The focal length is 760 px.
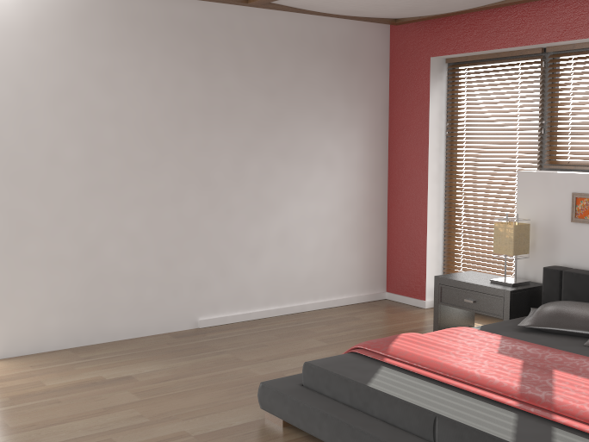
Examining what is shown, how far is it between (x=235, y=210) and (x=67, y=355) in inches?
64.7

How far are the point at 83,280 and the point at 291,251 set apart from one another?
68.0 inches

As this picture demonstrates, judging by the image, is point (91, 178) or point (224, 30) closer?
point (91, 178)

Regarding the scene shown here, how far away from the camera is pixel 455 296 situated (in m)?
5.47

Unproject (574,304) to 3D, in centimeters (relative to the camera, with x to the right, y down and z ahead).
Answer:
(165, 49, 445)

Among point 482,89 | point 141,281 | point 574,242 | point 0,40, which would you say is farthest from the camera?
point 482,89

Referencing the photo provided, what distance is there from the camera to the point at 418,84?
21.0 ft

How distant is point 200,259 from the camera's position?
5754mm

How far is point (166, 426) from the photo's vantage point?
3.78 m

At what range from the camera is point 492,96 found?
600cm

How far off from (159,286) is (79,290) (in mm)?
590

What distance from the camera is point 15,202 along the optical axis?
4942 mm

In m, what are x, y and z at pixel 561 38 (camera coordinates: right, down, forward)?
(1.84, -1.26, 5.24)

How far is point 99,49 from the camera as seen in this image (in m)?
5.17

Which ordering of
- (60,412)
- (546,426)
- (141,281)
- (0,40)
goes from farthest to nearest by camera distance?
(141,281), (0,40), (60,412), (546,426)

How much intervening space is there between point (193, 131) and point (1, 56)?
1407 millimetres

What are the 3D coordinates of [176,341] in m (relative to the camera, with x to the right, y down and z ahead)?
(-0.83, 0.85, 5.40)

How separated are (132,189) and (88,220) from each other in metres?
0.38

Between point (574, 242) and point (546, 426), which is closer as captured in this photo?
point (546, 426)

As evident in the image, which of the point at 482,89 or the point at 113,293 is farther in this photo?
the point at 482,89

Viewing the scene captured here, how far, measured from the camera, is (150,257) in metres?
5.52

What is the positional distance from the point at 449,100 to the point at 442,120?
0.18m

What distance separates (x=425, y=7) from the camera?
5.23 meters
